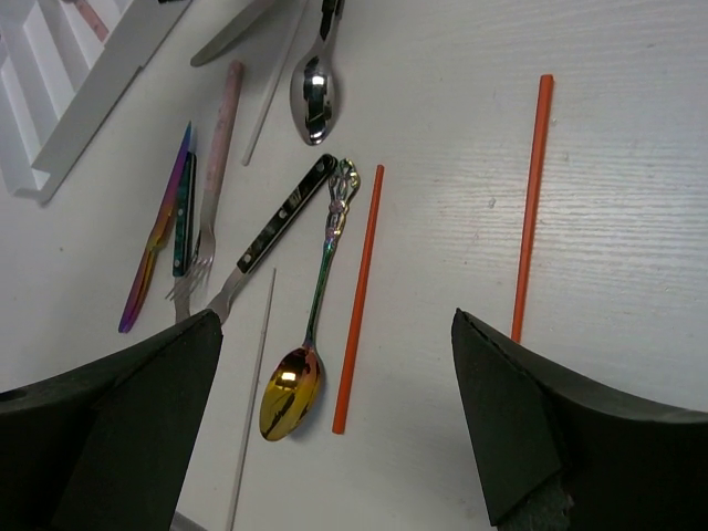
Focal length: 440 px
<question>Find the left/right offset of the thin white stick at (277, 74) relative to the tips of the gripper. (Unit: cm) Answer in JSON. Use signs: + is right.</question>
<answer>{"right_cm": -5.9}</answer>
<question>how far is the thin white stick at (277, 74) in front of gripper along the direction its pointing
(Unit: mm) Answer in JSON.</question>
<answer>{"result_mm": 270}</answer>
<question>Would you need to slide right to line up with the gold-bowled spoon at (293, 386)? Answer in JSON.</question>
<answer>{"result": false}</answer>
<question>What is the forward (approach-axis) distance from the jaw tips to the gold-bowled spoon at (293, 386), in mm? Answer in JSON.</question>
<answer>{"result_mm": 44}</answer>
